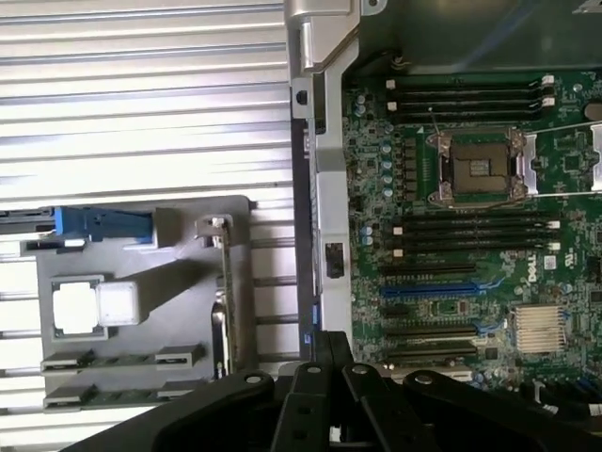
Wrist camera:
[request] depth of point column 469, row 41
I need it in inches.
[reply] 11.7 inches.
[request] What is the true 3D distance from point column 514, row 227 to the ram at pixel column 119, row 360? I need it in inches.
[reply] 16.1 inches.
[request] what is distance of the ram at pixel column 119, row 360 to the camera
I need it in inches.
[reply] 14.4 inches.
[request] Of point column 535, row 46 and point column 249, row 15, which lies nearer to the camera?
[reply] Point column 535, row 46.
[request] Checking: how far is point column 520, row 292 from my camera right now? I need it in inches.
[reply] 14.1 inches.
